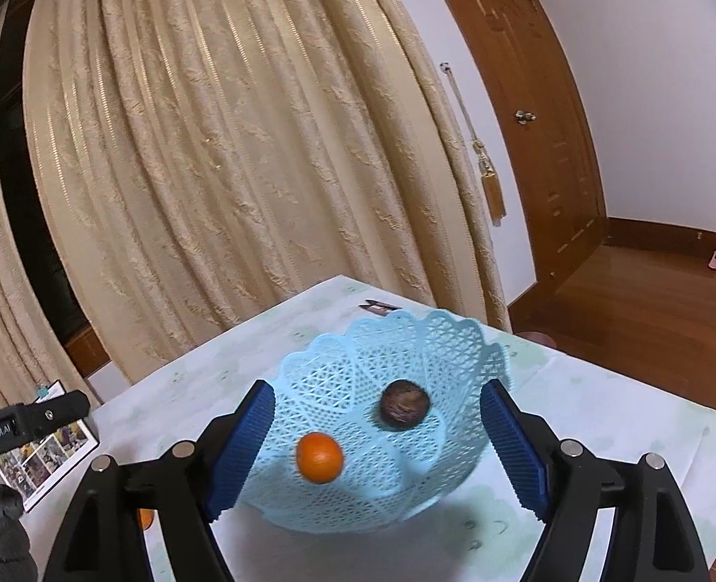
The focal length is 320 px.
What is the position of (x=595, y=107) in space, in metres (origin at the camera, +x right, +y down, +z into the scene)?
(1.571, -1.263, 1.421)

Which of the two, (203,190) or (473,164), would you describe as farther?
(473,164)

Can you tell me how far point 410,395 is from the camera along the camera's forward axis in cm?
23.6

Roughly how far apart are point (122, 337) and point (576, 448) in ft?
3.01

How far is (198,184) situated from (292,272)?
14.03 inches

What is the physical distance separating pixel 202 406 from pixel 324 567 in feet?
1.04

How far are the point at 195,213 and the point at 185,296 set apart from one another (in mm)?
223

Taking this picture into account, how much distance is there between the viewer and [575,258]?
5.306 feet

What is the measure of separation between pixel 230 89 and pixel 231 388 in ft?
2.53

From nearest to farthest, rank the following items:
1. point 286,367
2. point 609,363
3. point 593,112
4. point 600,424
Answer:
point 600,424, point 286,367, point 609,363, point 593,112

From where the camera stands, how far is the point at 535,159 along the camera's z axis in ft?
4.33

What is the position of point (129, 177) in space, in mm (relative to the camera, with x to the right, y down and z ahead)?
(-601, -300, 637)

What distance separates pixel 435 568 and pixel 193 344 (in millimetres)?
752

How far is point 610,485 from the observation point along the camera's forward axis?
50mm

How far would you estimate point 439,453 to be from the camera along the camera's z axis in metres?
0.20

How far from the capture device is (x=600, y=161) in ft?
5.28

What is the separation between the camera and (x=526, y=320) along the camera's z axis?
1.48 metres

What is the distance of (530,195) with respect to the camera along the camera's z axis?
4.375 feet

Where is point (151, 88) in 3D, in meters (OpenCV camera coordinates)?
(-0.573, -0.556, 0.603)

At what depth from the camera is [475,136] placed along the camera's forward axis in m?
1.11

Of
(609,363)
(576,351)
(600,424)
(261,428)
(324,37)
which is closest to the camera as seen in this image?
(261,428)

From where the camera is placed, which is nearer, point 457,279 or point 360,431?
point 360,431

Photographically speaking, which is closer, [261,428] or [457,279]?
[261,428]
